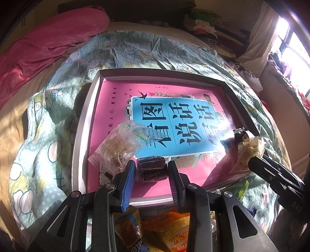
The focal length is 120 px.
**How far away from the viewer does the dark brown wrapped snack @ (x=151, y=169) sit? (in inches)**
about 4.6 in

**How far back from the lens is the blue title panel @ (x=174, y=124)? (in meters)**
about 0.184 m

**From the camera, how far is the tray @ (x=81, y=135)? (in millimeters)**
about 127 mm

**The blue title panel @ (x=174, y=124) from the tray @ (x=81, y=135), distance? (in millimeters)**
about 134 mm

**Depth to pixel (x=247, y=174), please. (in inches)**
about 4.6 in

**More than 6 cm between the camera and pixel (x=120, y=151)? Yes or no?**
yes

